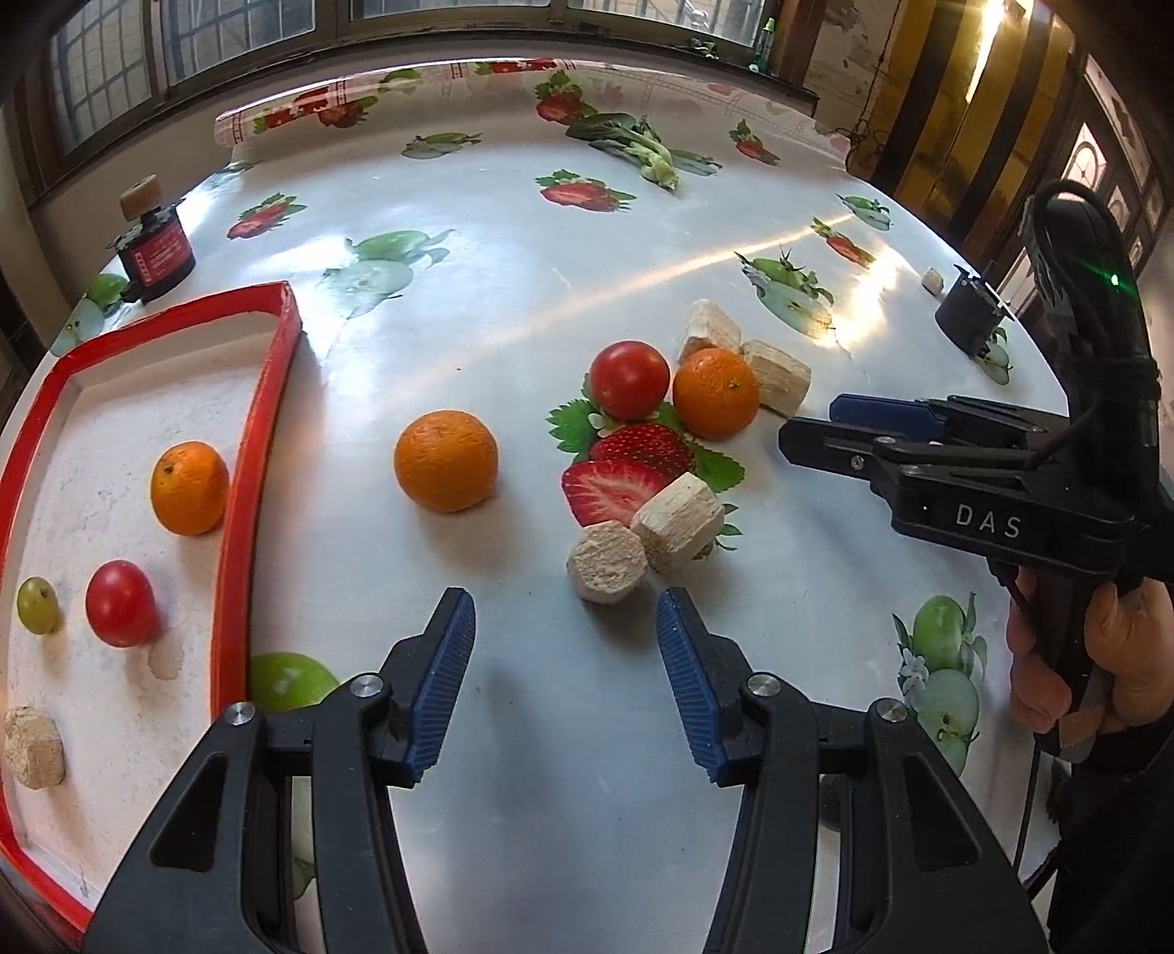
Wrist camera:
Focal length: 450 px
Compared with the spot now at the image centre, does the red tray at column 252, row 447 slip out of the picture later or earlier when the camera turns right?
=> earlier
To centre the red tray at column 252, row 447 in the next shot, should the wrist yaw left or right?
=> left
